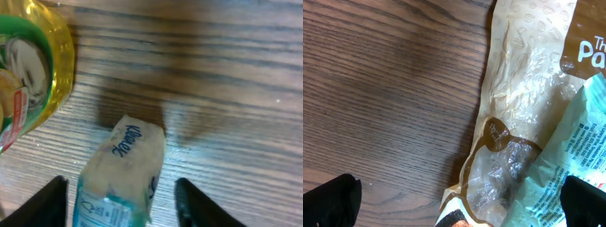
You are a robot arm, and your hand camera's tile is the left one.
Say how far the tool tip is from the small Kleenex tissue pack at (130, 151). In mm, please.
My estimate: 21 mm.
